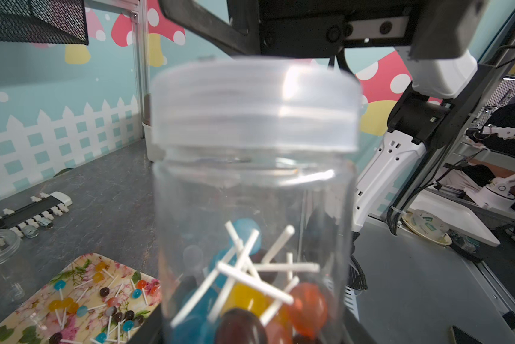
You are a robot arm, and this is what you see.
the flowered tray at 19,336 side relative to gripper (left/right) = Left
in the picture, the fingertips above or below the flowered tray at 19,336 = Above
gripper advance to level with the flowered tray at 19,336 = 9.4 cm
